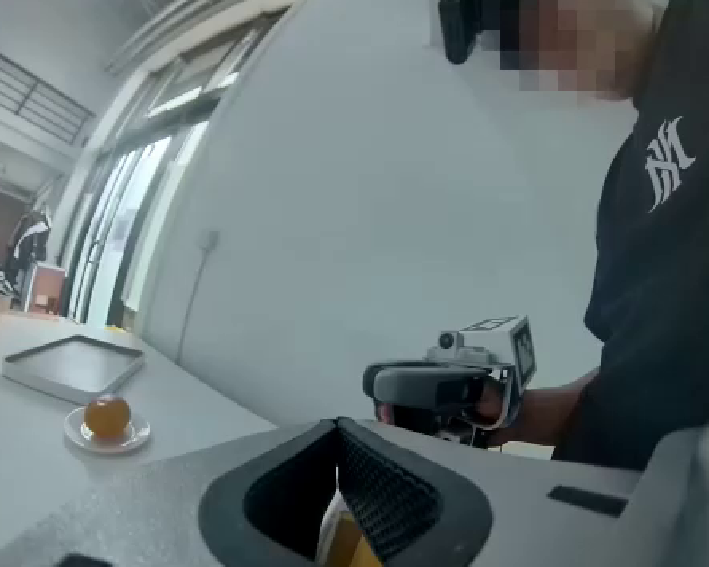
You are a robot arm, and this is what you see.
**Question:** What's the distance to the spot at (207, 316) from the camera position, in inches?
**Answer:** Around 33.2 inches.

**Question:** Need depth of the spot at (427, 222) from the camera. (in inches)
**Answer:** Estimated at 28.2 inches.

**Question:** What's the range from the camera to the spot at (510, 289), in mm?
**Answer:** That's 619 millimetres.

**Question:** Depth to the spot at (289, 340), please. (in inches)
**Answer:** 29.2 inches from the camera.

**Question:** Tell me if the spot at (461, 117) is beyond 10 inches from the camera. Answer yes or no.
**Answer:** Yes.

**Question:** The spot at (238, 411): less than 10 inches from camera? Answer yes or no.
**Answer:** No.

